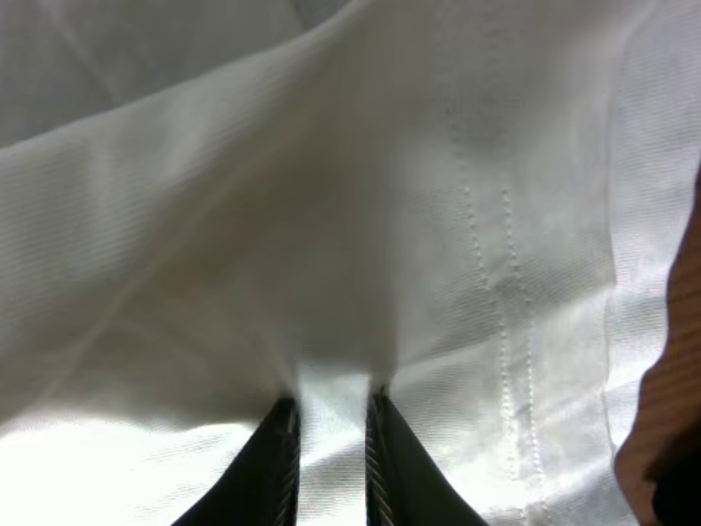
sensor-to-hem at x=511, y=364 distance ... 3.8 inches
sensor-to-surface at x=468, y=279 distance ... 3.4 inches
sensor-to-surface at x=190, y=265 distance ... 3.1 inches
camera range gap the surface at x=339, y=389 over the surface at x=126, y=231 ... 0.8 inches
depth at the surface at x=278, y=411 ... 3.3 inches
